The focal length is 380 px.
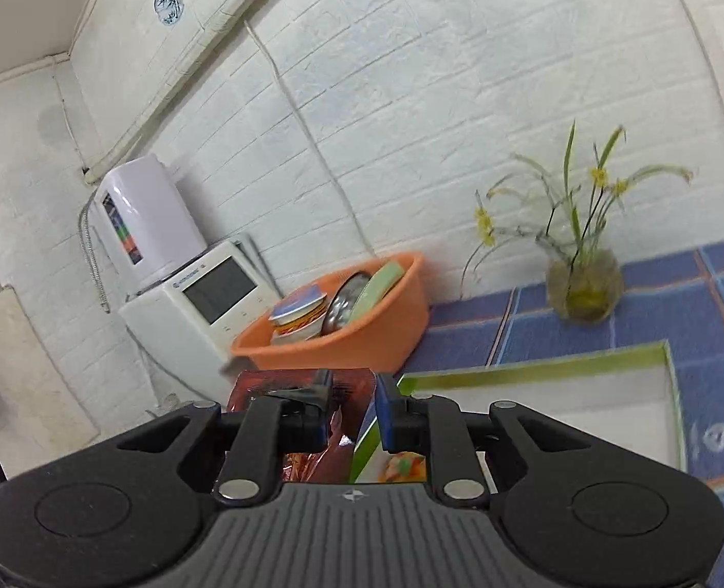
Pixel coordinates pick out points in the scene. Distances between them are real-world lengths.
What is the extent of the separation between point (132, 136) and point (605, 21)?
1.05 m

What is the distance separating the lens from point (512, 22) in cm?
39.0

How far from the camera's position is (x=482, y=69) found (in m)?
0.45

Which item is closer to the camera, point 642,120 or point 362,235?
point 642,120

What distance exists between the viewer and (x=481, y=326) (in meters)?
0.55

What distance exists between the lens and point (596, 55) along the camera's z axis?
1.176ft

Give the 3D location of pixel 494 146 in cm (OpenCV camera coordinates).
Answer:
(19.2, -21.3, 50.3)

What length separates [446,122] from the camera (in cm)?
52.0

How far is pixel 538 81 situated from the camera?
421 millimetres

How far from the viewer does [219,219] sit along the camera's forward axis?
2.888 feet

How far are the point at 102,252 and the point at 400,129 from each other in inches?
36.58

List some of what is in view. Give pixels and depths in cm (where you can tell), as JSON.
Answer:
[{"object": "white appliance", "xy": [188, 304], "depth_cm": 73.0}, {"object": "glass vase", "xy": [583, 285]}, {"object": "blue checked cloth", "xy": [662, 321], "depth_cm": 34.6}]

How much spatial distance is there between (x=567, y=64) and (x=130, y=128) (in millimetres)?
987

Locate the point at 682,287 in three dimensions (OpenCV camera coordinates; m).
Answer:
(0.412, -0.005, 0.365)

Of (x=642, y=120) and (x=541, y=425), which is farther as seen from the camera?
(x=642, y=120)

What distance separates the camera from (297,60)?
1.870ft

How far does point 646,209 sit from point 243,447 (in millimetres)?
580

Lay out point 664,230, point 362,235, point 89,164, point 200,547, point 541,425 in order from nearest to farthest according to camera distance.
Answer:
point 200,547
point 541,425
point 664,230
point 362,235
point 89,164
